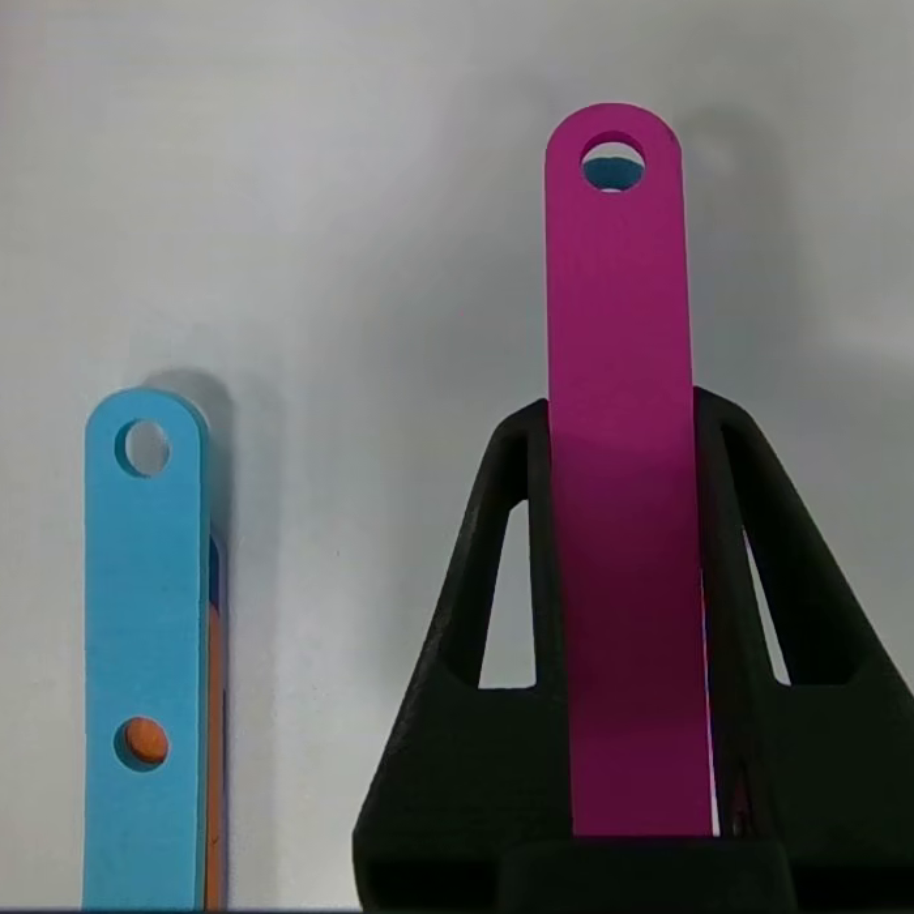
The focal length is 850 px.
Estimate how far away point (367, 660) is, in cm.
15.0
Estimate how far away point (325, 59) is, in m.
0.15
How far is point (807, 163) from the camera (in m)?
0.14
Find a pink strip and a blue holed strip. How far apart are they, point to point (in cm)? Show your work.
Pink strip: pixel (619, 325), depth ≈ 11.8 cm
Blue holed strip: pixel (144, 512), depth ≈ 14.0 cm
Offset in the image plane ≈ 8.1 cm
Depth offset = 14.0 − 11.8 = 2.2 cm
Straight-line distance = √(offset in the image plane² + depth offset²) = √(8.1² + 2.2²) = 8.4 cm
